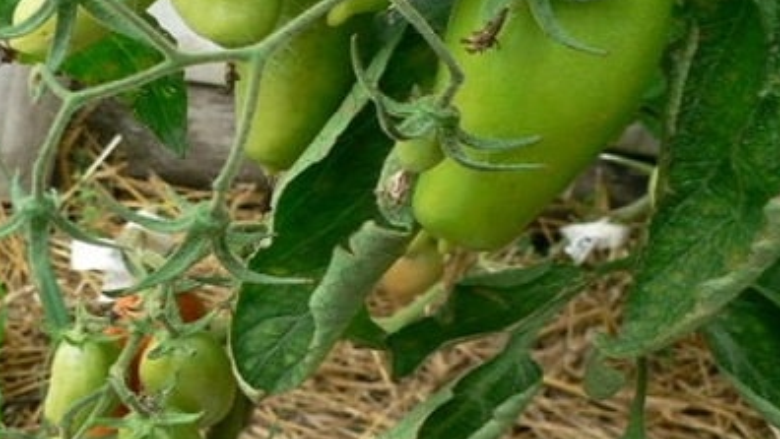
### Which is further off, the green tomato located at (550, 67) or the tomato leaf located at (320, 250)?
the tomato leaf

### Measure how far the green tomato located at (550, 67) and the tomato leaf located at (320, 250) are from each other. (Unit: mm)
117 mm

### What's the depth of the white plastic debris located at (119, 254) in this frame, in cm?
105.2 cm

